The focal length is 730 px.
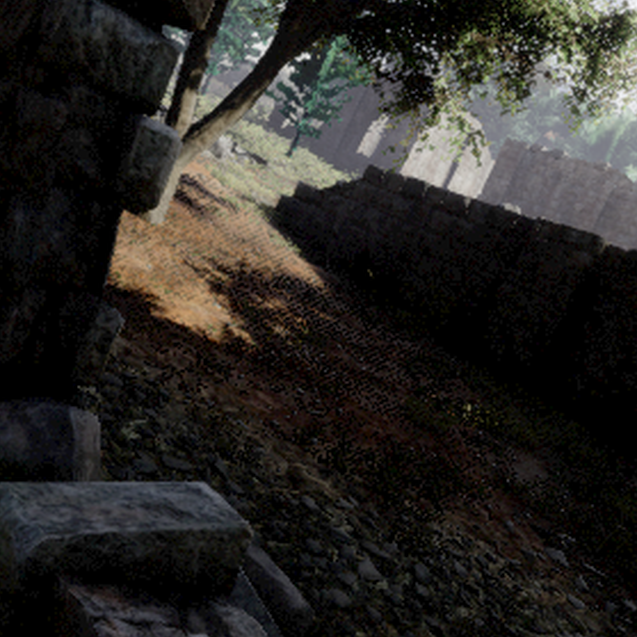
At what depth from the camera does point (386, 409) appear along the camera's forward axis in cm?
890

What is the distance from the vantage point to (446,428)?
8851 millimetres

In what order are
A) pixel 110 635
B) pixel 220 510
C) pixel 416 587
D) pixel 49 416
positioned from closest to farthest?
pixel 110 635 → pixel 220 510 → pixel 49 416 → pixel 416 587

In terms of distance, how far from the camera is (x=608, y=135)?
72416 millimetres

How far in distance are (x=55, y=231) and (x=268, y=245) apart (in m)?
11.0

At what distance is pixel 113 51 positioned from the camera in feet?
10.3

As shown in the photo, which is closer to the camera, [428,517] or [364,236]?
[428,517]

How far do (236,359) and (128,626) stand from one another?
6.09 m

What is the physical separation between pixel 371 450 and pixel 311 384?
137 centimetres

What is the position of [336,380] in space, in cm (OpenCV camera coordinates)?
(22, 79, 912)

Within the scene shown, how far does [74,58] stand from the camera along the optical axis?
3.05m

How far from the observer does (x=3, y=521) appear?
2.05m

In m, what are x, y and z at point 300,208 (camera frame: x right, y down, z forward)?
(-0.46, -2.66, 18.12)

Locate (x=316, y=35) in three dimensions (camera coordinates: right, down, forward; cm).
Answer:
(-4, -432, 1141)

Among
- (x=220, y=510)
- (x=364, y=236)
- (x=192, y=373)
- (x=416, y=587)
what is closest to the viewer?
(x=220, y=510)

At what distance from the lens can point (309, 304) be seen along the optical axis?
12.1m

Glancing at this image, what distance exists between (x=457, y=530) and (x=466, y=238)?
932 cm

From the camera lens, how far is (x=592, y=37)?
1192cm

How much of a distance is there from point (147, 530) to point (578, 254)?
1218 centimetres

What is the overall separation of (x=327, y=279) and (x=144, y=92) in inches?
448

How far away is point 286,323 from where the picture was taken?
10.2 meters

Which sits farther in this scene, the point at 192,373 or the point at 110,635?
the point at 192,373

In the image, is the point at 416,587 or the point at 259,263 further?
the point at 259,263
